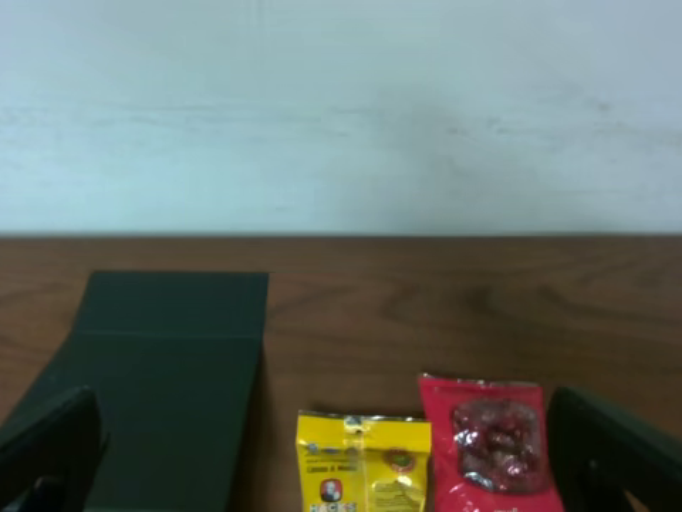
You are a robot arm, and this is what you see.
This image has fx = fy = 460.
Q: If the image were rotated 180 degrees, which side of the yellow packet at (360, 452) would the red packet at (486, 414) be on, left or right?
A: left
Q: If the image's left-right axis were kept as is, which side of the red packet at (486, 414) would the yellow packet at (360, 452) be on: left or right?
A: left
